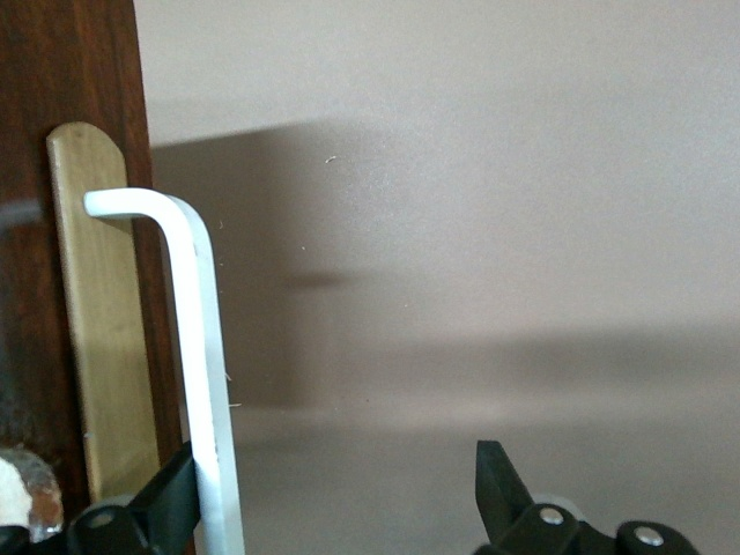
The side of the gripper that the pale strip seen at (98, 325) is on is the left.
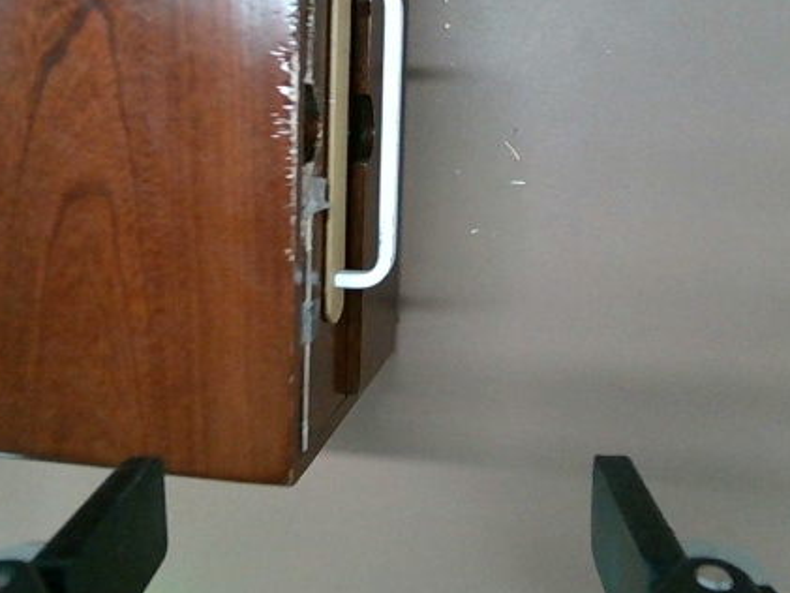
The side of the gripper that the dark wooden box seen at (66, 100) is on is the left.
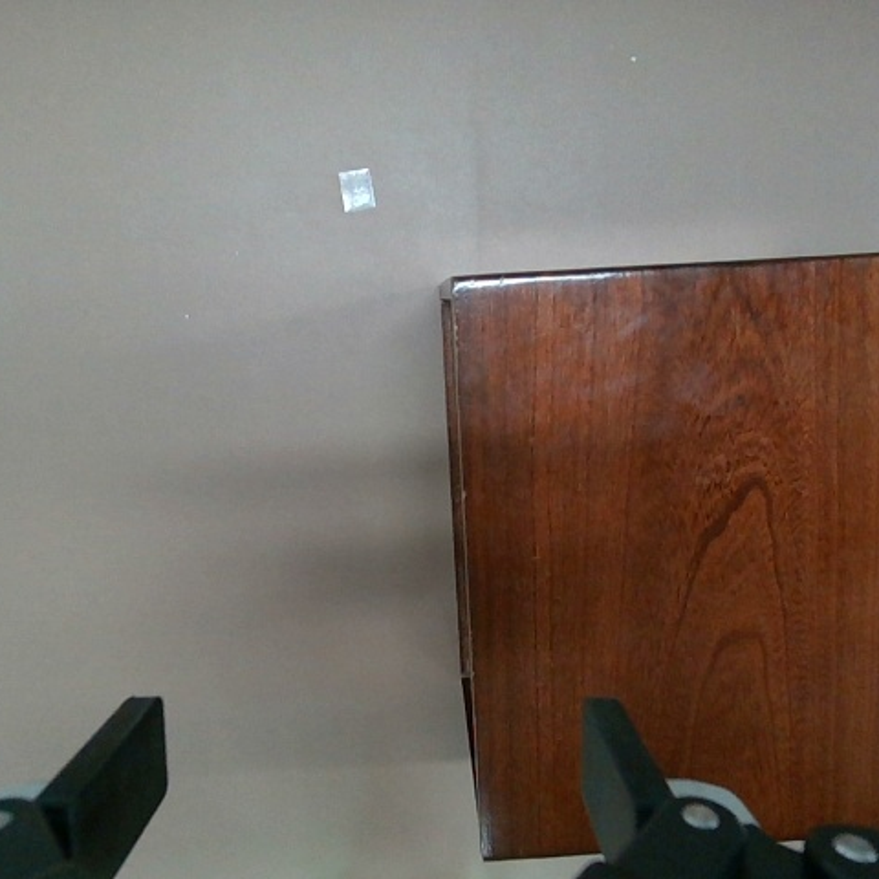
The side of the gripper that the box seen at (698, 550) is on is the right.
